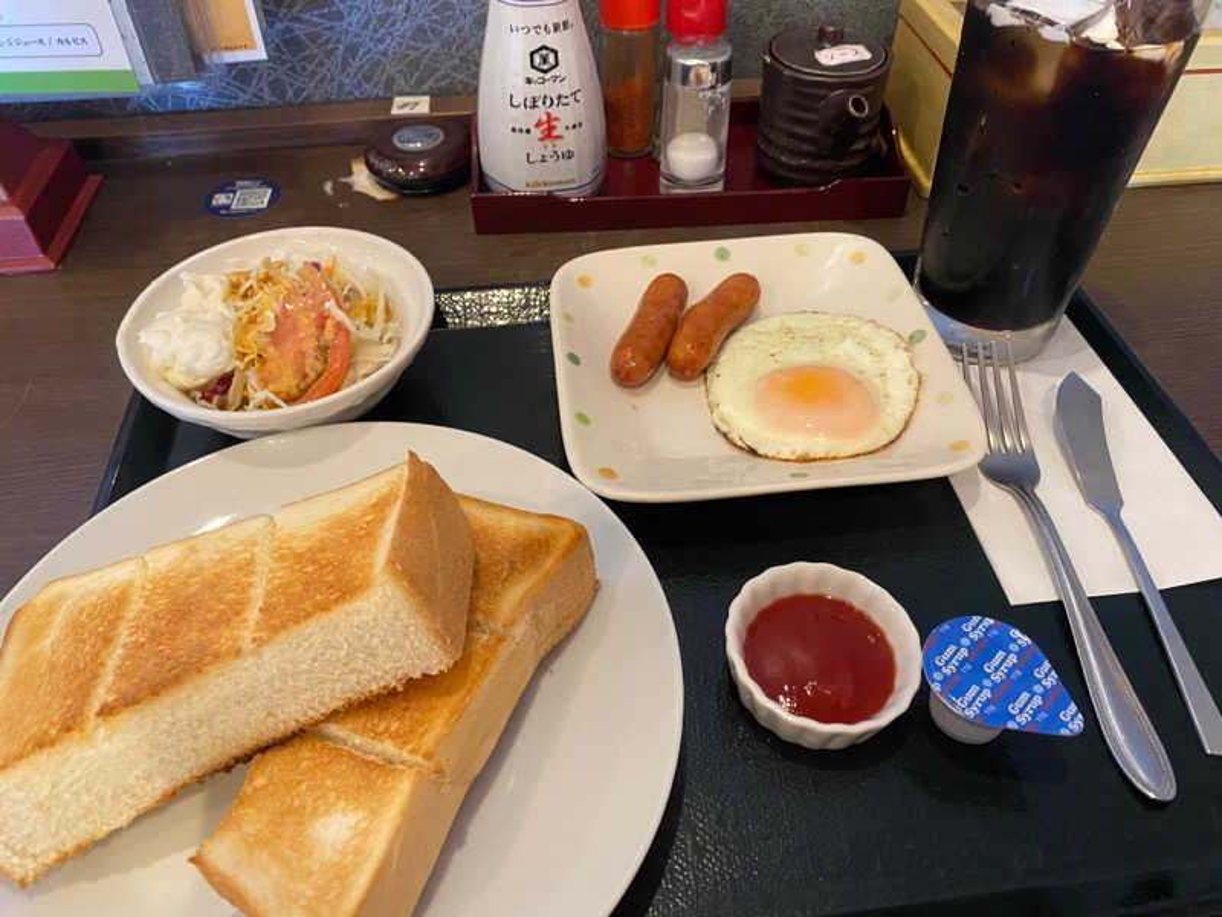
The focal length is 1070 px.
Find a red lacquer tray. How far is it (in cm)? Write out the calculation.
Pixel: (697, 210)
Edge pixels: (471, 210), (908, 179)
Span in pixels = sqrt((908 - 471)**2 + (210 - 179)**2) = 438 px
True span ~ 23.1 cm
Depth = focal length * true span / span in pixels = 1070 * 23.1 / 438 = 56.4 cm
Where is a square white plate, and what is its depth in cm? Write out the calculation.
Pixel: (677, 413)
Edge pixels: (558, 373), (958, 370)
Span in pixels = sqrt((958 - 558)**2 + (373 - 370)**2) = 400 px
True span ~ 16.7 cm
Depth = focal length * true span / span in pixels = 1070 * 16.7 / 400 = 44.7 cm
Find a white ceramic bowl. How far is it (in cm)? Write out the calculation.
Pixel: (249, 254)
Edge pixels: (121, 361), (429, 288)
Span in pixels = sqrt((429 - 121)**2 + (361 - 288)**2) = 317 px
True span ~ 13.1 cm
Depth = focal length * true span / span in pixels = 1070 * 13.1 / 317 = 44.2 cm
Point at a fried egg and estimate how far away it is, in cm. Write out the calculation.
Pixel: (813, 385)
Edge pixels: (706, 390), (920, 382)
Span in pixels = sqrt((920 - 706)**2 + (390 - 382)**2) = 214 px
True span ~ 9.0 cm
Depth = focal length * true span / span in pixels = 1070 * 9.0 / 214 = 45.0 cm
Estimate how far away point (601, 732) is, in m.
0.34
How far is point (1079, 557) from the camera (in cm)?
39.3
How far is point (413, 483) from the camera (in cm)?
34.9
